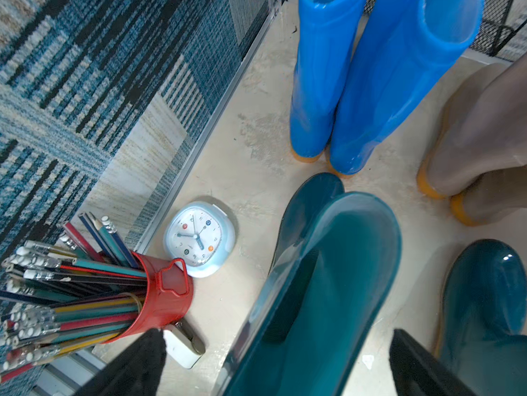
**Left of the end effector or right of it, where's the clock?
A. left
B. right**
A

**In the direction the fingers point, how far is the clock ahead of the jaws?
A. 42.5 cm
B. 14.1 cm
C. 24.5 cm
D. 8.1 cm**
C

